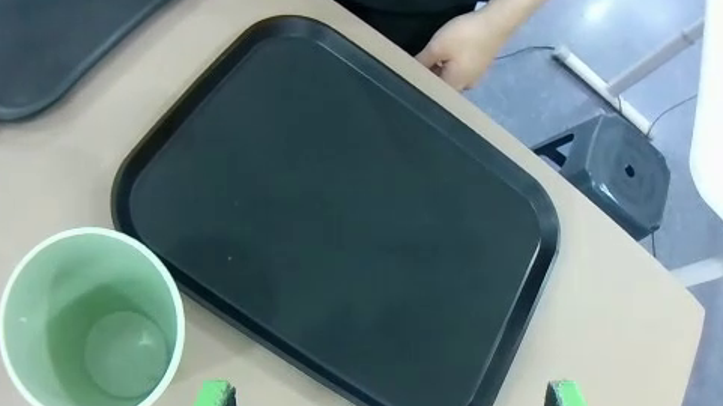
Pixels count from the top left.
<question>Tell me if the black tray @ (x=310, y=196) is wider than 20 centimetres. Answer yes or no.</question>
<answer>yes</answer>
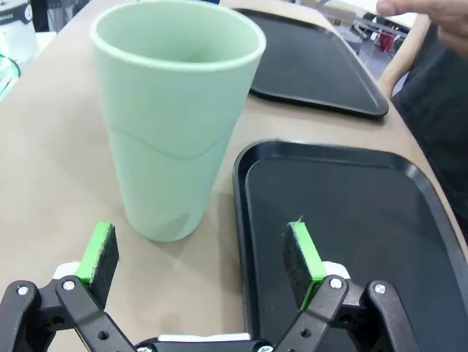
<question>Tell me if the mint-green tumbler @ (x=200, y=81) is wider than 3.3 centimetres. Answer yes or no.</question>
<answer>yes</answer>
